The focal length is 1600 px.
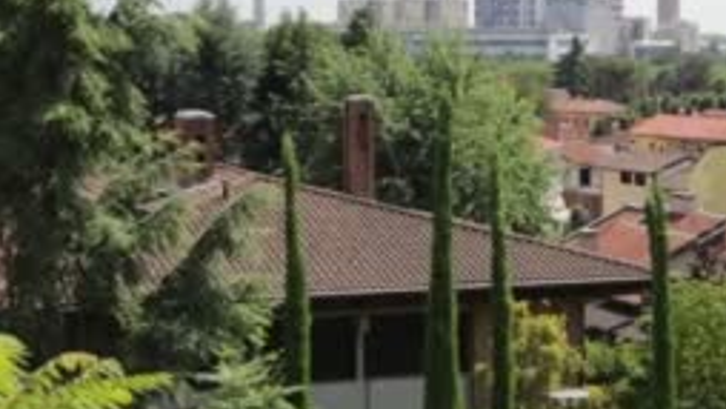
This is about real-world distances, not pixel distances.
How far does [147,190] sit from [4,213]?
157 centimetres

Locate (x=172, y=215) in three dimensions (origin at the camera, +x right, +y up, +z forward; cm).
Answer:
(-211, -12, 1817)

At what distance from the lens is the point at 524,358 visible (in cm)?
2089

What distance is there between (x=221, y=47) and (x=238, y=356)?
23.7 meters

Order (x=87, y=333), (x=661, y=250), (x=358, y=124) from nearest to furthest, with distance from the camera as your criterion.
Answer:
1. (x=661, y=250)
2. (x=87, y=333)
3. (x=358, y=124)

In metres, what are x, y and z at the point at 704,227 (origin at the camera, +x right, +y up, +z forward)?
(12.13, -0.84, 56.31)

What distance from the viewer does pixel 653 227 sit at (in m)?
16.0

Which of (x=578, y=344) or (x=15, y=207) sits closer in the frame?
(x=15, y=207)

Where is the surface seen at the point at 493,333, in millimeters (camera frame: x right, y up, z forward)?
(1535, -1513, 18910)

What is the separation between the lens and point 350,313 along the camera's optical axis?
2055 cm

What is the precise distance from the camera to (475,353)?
2123 cm

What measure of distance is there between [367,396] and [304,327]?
2.71m

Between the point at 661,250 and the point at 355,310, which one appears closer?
the point at 661,250

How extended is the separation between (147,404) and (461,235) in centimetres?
562

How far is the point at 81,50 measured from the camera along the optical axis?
17.3 meters

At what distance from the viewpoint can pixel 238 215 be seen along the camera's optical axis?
59.6 feet

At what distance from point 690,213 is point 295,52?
28159 mm

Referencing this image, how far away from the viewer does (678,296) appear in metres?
24.3

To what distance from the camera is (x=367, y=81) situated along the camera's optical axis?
38.0 m

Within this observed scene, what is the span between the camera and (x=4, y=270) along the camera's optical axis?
18545mm

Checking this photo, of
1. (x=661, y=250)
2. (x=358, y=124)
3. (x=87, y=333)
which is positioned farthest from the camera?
(x=358, y=124)

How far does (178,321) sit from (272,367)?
1.52 meters

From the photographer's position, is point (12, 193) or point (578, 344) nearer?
point (12, 193)
